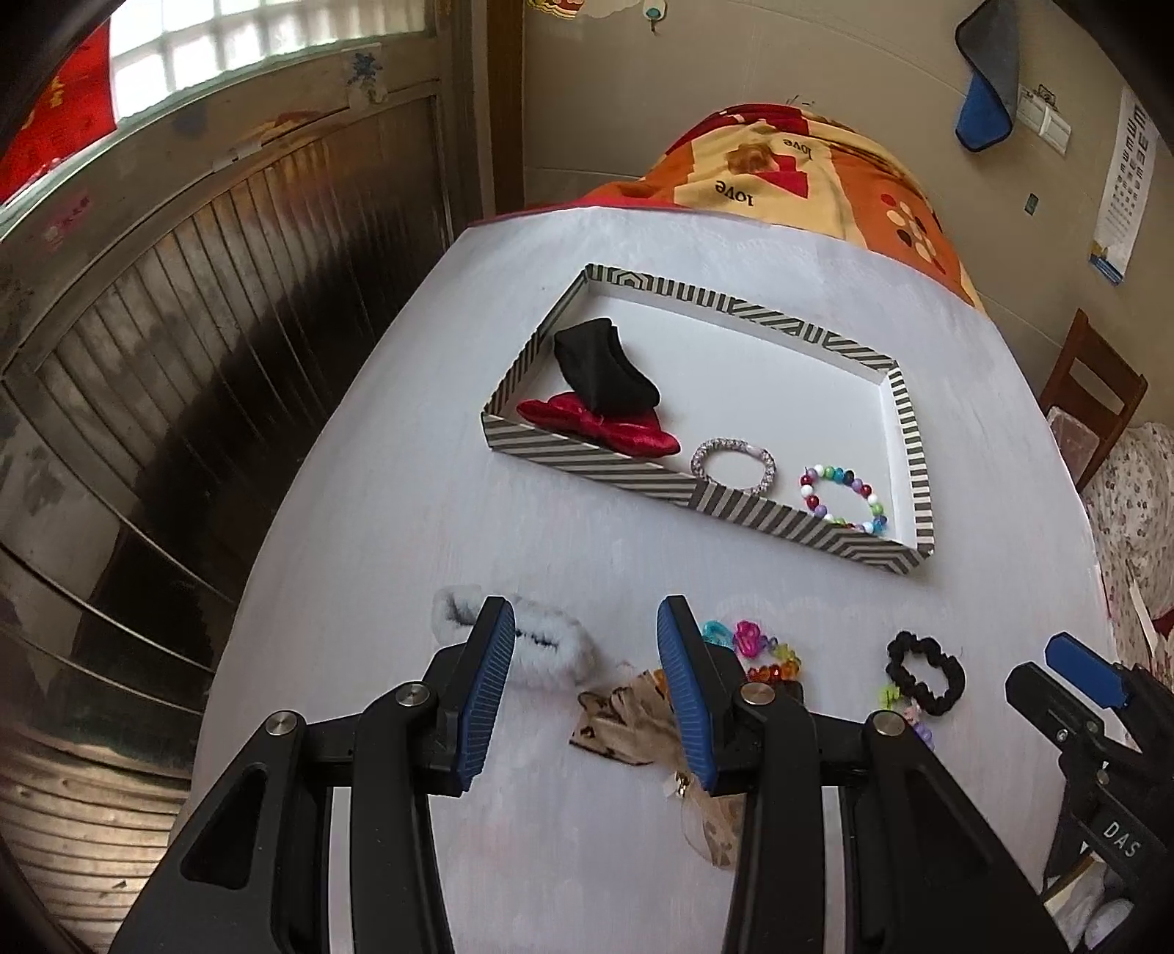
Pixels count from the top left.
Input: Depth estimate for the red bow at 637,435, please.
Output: 27.6 cm.
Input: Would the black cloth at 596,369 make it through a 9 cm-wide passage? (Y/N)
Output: Y.
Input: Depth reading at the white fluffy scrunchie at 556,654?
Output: 19.7 cm.
